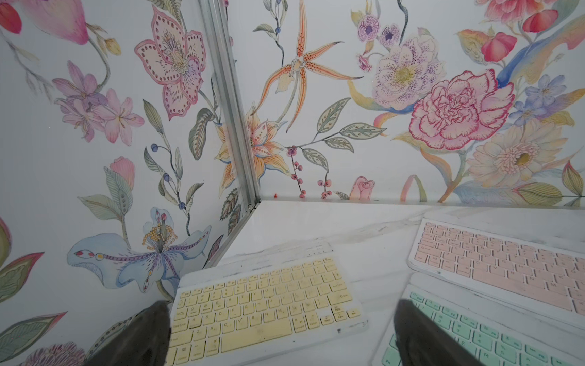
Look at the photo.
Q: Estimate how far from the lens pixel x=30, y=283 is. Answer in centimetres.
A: about 21.2 cm
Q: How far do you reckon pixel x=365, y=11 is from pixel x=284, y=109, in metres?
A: about 0.217 m
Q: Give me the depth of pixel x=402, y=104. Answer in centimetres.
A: about 44.6 cm
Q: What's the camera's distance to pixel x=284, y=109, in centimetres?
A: about 50.5 cm
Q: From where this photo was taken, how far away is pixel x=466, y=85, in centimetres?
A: about 41.1 cm
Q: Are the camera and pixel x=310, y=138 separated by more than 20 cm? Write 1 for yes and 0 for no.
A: 1
